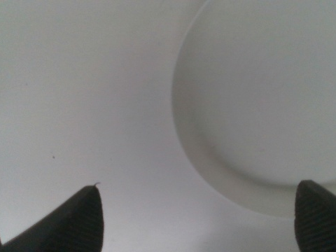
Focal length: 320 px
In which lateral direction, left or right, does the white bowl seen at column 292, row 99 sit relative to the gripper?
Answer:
right
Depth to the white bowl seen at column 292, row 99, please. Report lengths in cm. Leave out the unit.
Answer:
22.4
